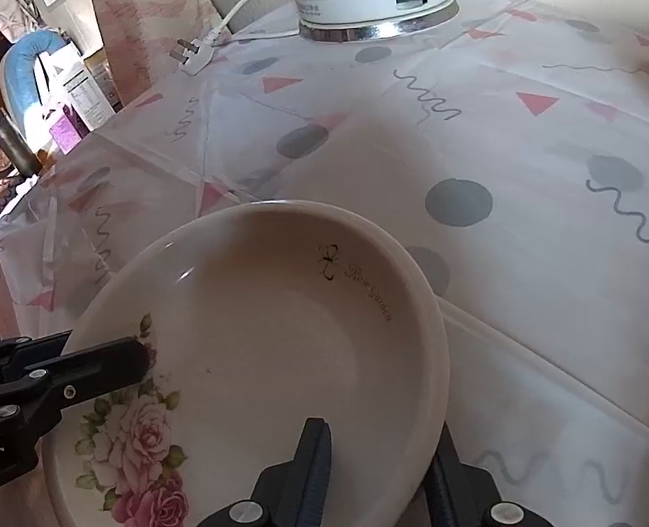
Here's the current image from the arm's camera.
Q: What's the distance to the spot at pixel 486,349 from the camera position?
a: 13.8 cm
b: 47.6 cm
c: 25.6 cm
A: a
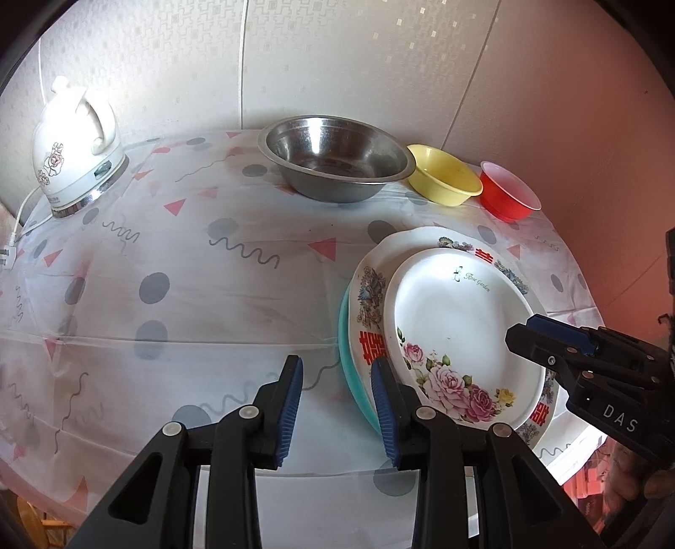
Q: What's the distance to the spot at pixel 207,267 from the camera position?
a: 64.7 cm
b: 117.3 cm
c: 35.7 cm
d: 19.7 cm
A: d
